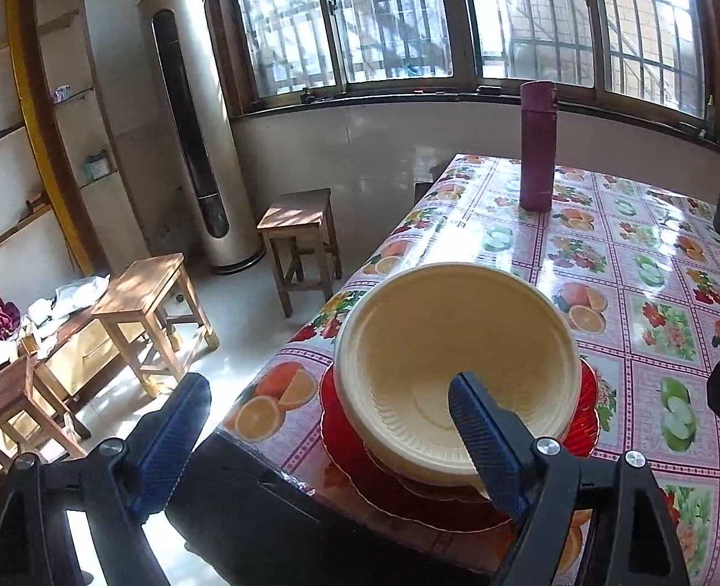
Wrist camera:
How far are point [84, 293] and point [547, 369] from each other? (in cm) 176.9 centimeters
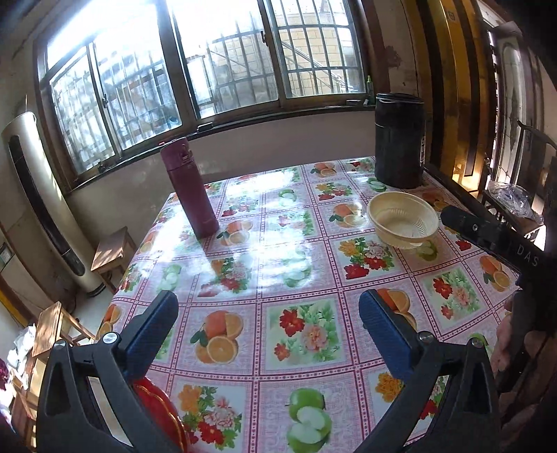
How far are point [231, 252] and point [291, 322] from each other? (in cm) 19.8 centimeters
